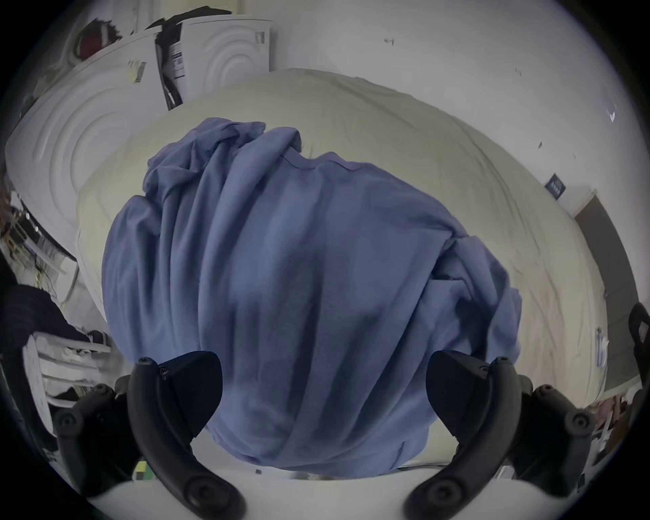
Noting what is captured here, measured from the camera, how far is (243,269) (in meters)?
0.144

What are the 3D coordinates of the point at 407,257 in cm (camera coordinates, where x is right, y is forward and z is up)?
(7.6, 16.7, 0.3)

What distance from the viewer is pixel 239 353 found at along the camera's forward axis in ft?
0.406

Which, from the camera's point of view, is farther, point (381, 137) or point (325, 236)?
point (381, 137)

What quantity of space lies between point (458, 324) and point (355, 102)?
0.509 meters

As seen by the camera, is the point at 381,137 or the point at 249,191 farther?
the point at 381,137

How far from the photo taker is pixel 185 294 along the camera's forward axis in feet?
0.433

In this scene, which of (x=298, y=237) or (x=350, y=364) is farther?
(x=298, y=237)

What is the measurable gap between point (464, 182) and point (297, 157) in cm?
27.2

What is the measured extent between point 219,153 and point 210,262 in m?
0.142

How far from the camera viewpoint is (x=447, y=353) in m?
0.070

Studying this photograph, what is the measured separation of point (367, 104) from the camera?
36.7 centimetres

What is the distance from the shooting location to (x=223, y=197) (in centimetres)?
15.4

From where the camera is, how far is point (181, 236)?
0.487ft

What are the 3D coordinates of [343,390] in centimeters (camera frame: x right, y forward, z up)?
(1.3, 11.8, -9.4)

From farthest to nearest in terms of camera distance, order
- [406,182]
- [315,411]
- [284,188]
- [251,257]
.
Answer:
[406,182] > [284,188] > [251,257] > [315,411]

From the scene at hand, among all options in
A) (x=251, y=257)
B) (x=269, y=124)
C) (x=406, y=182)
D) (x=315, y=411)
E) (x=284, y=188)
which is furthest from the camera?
(x=269, y=124)

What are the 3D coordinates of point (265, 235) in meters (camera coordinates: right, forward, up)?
(-0.051, 0.158, 0.022)

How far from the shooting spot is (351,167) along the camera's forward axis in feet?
0.698

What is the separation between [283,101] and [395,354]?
0.509 meters

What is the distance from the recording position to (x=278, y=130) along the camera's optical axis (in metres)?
0.200

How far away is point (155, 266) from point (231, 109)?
0.388 metres

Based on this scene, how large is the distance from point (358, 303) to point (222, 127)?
0.832 feet
